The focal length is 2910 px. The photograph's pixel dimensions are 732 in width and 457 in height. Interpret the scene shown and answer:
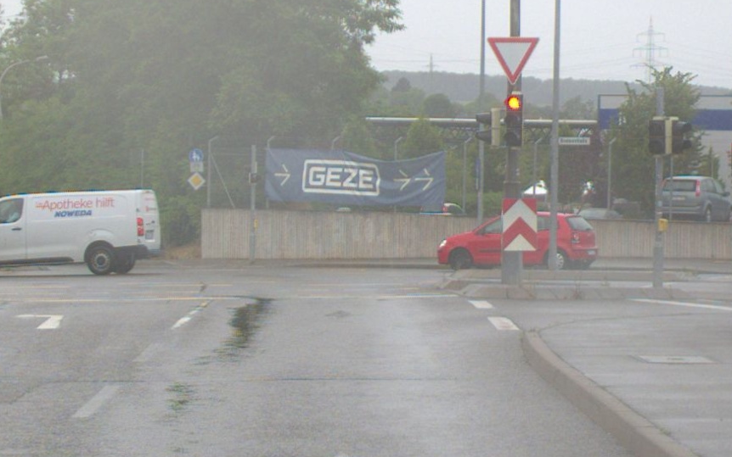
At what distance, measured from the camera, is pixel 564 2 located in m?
41.7

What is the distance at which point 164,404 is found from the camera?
19690mm

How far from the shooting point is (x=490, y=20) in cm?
4176

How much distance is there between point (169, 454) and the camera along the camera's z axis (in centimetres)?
1627
